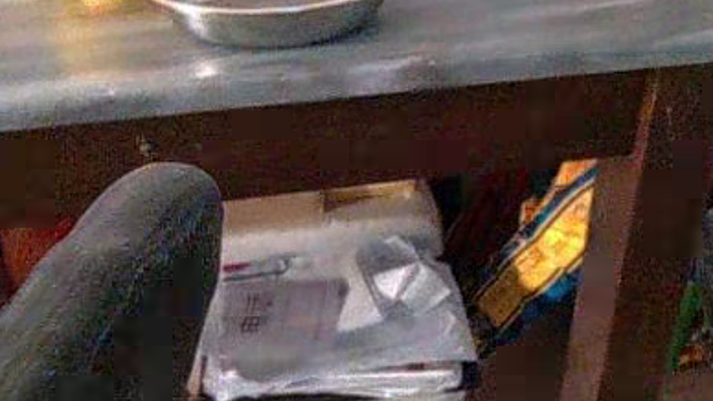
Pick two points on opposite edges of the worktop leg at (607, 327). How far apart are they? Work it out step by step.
Real span ≈ 8.0 cm
Edge pixels: (574, 319), (669, 343)
Span in the image = √((669 - 574)² + (343 - 319)²) = 98 px
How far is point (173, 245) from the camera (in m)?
0.082
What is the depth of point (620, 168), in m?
0.550
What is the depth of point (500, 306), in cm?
104.4
